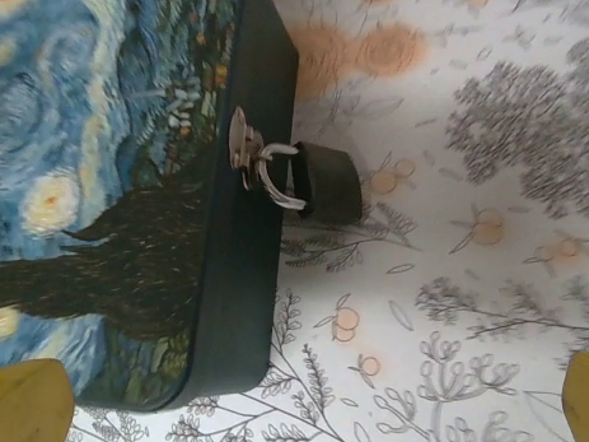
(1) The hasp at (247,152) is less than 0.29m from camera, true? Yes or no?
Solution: Yes.
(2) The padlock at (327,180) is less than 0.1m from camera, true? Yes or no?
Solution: No.
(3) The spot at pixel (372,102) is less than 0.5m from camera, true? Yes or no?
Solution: Yes.
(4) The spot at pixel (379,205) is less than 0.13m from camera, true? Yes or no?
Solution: No.
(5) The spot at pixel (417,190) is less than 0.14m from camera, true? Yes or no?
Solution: No.
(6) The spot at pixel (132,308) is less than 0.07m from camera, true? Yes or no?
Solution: No.
